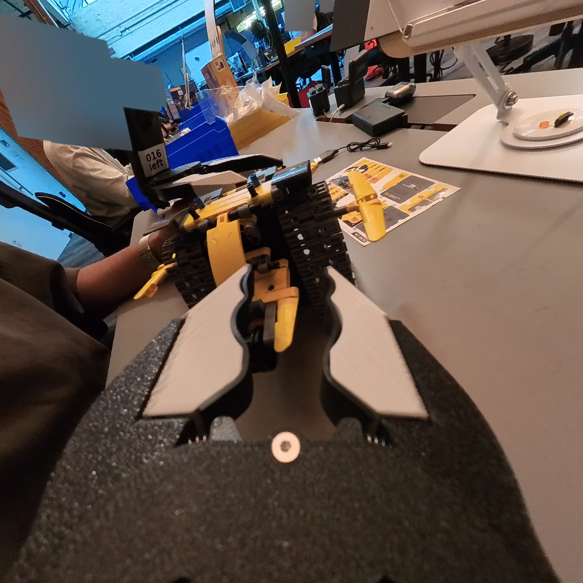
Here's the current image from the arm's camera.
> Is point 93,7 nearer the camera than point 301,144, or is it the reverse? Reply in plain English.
Point 301,144 is closest.
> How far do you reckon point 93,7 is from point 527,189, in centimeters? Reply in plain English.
approx 758.8cm
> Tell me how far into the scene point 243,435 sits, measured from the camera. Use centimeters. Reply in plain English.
Maybe 19.1cm.
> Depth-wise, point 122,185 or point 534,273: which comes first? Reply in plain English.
It's point 534,273.
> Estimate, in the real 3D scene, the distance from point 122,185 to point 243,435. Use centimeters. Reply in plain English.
I'd say 123.0cm.
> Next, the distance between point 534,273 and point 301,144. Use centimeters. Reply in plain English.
Approximately 55.3cm.
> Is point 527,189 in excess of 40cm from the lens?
no
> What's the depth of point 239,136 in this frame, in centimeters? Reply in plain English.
80.4cm or so.
